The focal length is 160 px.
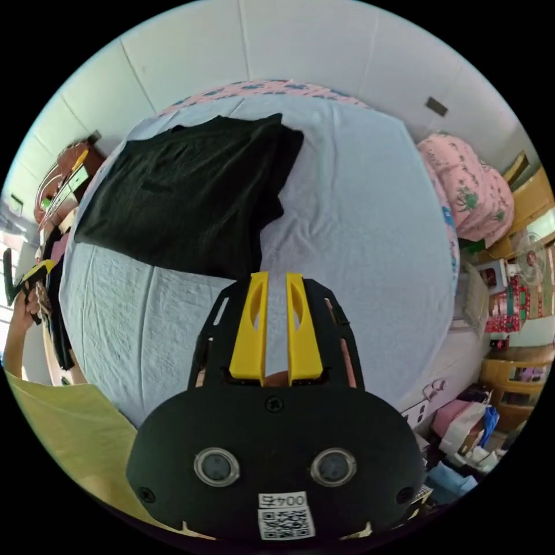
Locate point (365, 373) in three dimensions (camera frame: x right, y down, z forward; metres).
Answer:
(0.155, 0.164, 0.235)

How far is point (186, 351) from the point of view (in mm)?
251

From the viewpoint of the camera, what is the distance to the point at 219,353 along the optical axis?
6.5cm

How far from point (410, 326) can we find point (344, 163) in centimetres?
38.8

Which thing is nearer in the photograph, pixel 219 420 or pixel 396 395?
pixel 219 420

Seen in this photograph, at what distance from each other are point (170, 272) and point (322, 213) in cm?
31.9

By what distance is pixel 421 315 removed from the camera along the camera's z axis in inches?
9.75

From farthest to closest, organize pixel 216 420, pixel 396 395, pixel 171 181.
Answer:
pixel 171 181
pixel 396 395
pixel 216 420

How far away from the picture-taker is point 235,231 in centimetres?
24.7

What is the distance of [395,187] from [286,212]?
0.954ft

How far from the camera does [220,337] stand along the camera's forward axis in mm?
72

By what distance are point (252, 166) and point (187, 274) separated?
24.5 cm

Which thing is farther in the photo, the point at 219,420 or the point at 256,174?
the point at 256,174

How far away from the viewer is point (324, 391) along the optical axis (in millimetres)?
48

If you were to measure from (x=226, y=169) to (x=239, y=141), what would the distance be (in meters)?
0.110

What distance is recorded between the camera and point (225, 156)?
280mm

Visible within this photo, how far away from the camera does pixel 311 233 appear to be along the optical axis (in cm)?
27.8

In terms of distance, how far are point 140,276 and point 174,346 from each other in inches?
6.75

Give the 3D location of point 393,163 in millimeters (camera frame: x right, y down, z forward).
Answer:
(323, -328, 307)

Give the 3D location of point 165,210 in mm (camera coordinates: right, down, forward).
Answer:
(-237, -147, 269)

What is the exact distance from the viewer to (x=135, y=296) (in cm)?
26.8

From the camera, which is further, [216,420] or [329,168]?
[329,168]

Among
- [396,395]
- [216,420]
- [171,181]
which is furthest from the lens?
[171,181]
